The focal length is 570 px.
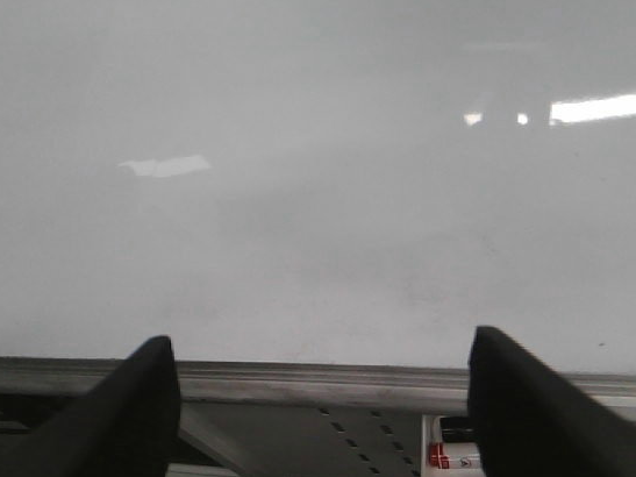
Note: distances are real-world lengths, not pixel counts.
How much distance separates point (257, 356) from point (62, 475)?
19.3cm

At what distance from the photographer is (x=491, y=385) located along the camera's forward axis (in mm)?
102

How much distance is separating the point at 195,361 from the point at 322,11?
167 millimetres

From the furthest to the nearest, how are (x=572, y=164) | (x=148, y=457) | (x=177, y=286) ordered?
1. (x=177, y=286)
2. (x=572, y=164)
3. (x=148, y=457)

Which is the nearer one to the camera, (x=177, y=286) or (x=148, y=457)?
(x=148, y=457)

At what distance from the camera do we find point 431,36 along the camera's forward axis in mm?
201

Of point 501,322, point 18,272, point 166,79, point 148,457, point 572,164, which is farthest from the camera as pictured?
point 18,272

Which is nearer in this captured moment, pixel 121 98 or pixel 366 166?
pixel 366 166

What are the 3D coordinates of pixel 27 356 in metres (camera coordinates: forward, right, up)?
(0.313, -0.156, -0.063)

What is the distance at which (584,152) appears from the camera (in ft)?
0.640

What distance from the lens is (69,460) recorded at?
0.073 meters

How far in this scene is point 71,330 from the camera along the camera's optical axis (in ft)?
0.974

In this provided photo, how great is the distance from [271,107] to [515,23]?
9.6cm

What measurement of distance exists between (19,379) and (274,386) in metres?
0.152

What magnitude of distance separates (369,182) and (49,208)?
0.162 metres

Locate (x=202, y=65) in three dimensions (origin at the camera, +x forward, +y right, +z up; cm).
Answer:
(23.4, -4.7, 7.1)

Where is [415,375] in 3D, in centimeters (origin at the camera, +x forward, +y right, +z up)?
(23.7, 4.0, -5.6)

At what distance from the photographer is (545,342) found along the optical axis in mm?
216

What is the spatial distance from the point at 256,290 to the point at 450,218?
9.2cm

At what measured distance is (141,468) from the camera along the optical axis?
3.69 inches

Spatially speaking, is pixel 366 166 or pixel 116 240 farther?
pixel 116 240

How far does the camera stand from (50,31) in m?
0.252

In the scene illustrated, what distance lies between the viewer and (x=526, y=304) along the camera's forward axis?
21.5cm
